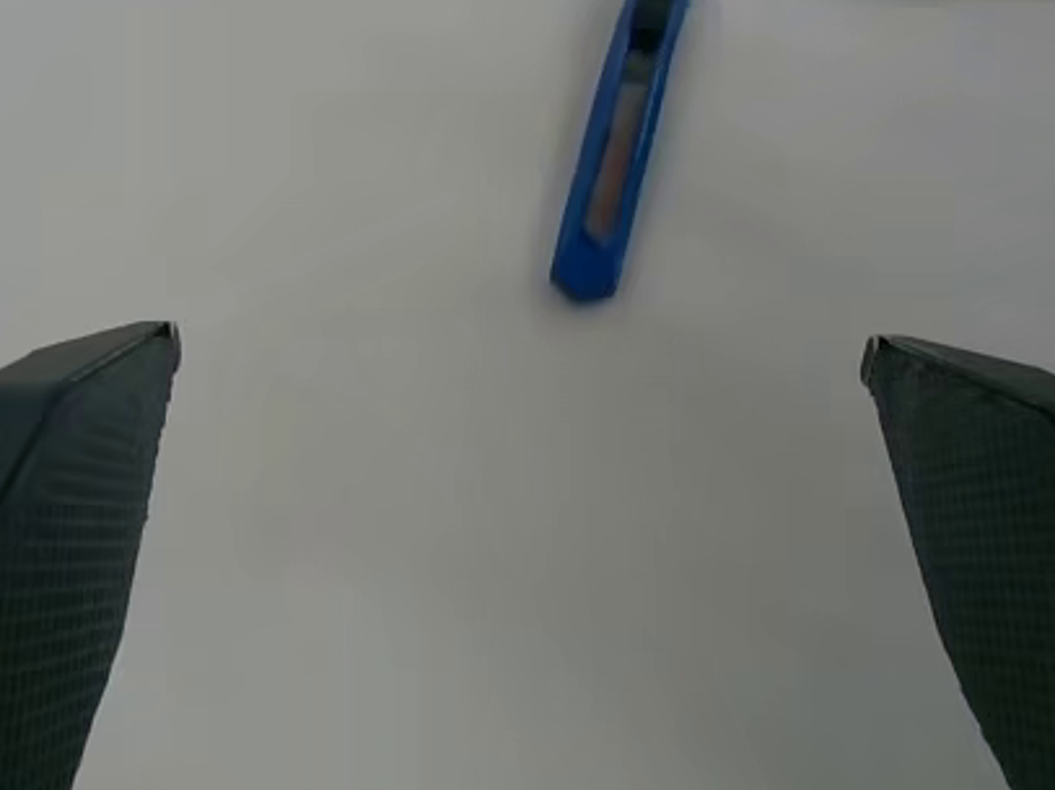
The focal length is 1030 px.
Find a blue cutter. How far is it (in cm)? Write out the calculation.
Pixel: (626, 110)
Endpoints: (591, 116), (654, 132)
Size in pixels = √((654 - 591)² + (132 - 116)²) = 65 px
Physical size ≈ 1.4 cm
Distance = focal length · physical size / size in pixels = 1030 · 1.4 / 65 = 22.2 cm
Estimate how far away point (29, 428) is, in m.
0.069
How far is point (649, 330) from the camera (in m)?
0.197
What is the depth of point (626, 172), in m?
0.216
